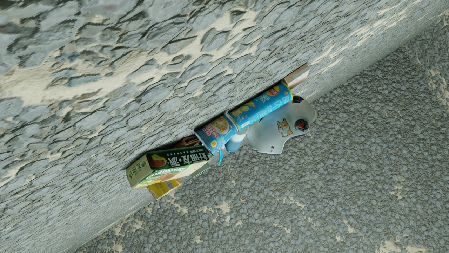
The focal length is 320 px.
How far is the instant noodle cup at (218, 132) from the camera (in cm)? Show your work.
Opposite edges: (203, 144), (231, 121)
Actual size across the line of sight: about 11.4 cm
Apparent size = sqrt((231 - 203)^2 + (144 - 121)^2) = 36 px
Distance from the camera = focal length * actual size / apparent size = 320 * 11.4 / 36 = 101.3 cm
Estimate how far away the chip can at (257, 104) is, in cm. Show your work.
Opposite edges: (233, 122), (289, 89)
Actual size across the line of sight: about 21.2 cm
Apparent size = sqrt((289 - 233)^2 + (122 - 89)^2) = 65 px
Distance from the camera = focal length * actual size / apparent size = 320 * 21.2 / 65 = 104.4 cm
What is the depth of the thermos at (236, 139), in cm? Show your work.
Opposite edges: (248, 126), (227, 151)
Actual size across the line of sight: about 11.9 cm
Apparent size = sqrt((248 - 227)^2 + (151 - 126)^2) = 33 px
Distance from the camera = focal length * actual size / apparent size = 320 * 11.9 / 33 = 115.4 cm
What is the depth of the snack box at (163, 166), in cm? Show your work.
Opposite edges: (125, 173), (209, 153)
Actual size across the line of sight: about 25.9 cm
Apparent size = sqrt((209 - 125)^2 + (173 - 153)^2) = 86 px
Distance from the camera = focal length * actual size / apparent size = 320 * 25.9 / 86 = 96.4 cm
